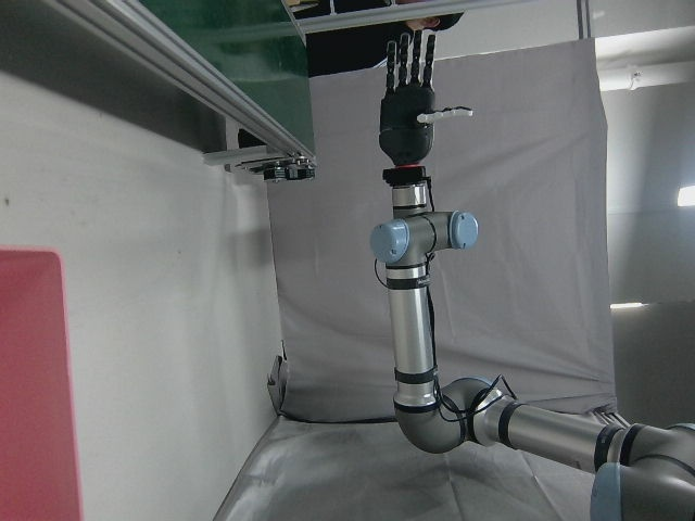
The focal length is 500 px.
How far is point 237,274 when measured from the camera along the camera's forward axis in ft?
3.790

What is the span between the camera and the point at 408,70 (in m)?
1.105

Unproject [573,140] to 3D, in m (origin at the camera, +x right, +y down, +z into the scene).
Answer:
(0.609, -0.325, 1.360)

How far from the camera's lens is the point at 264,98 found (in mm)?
766

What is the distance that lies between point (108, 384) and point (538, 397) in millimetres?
1164

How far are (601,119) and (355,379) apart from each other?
0.985 m

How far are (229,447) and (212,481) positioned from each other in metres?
0.100

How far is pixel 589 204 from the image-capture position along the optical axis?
1.365m

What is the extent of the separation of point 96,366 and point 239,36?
0.462 meters

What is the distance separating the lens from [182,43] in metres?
0.474

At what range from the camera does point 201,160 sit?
1.002 meters

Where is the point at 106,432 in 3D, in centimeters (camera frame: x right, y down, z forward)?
(-30.4, 21.7, 62.8)

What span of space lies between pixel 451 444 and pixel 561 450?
0.209 m

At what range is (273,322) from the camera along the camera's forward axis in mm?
1401

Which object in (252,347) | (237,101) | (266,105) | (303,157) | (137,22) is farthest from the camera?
(252,347)

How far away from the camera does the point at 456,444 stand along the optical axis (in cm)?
100.4

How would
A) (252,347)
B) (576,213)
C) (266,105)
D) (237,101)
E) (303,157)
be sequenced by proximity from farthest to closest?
(576,213)
(252,347)
(303,157)
(266,105)
(237,101)

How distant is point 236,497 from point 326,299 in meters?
0.602

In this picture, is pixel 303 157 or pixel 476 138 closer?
pixel 303 157

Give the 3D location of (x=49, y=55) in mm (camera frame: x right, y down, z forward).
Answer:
(-350, -238, 582)

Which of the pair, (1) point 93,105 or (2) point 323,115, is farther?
(2) point 323,115

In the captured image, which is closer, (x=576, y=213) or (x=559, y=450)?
(x=559, y=450)

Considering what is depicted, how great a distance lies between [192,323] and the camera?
2.949ft
